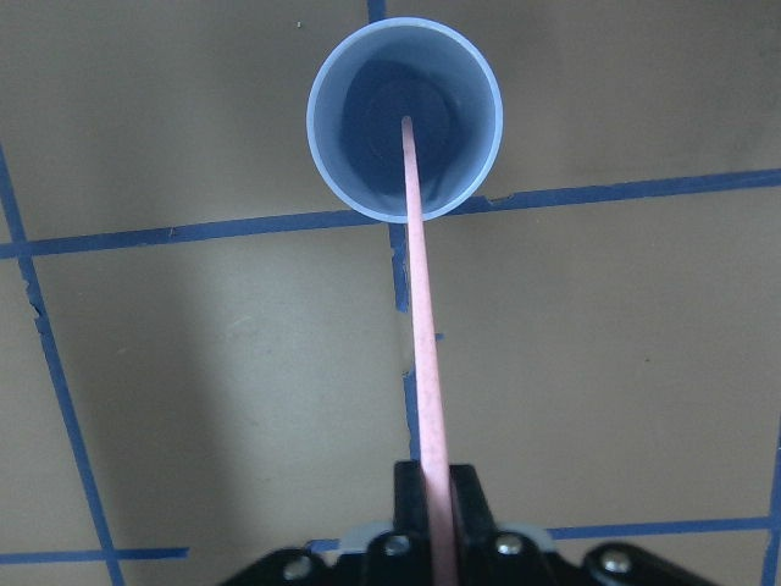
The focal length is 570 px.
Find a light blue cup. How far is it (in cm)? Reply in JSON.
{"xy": [397, 67], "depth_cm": 29.9}
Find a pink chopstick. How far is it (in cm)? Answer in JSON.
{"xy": [435, 463], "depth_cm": 15.2}
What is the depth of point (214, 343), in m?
0.375
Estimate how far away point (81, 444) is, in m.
0.405
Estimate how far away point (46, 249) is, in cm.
36.2
